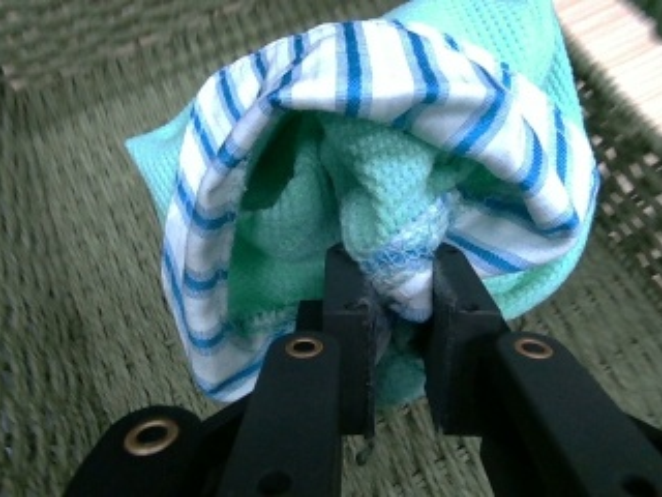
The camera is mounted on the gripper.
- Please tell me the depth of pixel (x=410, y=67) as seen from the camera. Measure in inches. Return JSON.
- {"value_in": 3.0}
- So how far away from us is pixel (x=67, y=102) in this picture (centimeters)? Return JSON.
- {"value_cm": 28.3}
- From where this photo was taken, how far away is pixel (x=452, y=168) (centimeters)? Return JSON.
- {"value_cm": 9.1}
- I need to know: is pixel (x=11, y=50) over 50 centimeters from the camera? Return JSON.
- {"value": false}
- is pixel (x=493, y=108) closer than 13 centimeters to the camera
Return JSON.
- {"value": true}
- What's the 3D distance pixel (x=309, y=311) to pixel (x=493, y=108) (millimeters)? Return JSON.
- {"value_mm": 51}
